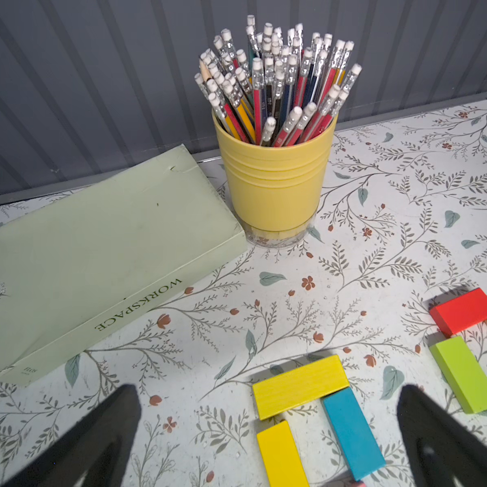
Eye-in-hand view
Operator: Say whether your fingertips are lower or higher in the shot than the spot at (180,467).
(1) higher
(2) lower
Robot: 1
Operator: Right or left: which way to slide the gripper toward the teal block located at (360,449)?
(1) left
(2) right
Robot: 2
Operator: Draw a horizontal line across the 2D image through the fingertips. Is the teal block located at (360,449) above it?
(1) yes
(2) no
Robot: 2
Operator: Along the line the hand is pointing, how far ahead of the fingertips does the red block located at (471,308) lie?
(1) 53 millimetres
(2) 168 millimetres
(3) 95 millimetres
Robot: 2
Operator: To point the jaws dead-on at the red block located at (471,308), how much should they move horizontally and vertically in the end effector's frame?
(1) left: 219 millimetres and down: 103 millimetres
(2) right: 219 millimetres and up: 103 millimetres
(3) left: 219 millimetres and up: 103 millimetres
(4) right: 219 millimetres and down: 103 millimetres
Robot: 4
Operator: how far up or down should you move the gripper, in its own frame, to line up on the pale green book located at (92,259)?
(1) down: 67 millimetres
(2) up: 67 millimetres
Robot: 1
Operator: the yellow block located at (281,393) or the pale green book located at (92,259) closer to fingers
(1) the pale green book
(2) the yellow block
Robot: 2
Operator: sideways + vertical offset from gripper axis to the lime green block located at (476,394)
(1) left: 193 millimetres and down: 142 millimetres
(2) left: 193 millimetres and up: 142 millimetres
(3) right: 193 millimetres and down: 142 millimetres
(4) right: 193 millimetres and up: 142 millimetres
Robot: 3
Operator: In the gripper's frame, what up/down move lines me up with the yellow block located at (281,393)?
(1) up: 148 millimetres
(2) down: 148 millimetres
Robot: 2
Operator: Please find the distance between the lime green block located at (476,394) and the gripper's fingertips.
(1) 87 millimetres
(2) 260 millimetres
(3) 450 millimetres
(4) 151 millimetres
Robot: 2
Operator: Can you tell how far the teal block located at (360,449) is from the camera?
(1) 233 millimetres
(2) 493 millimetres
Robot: 1
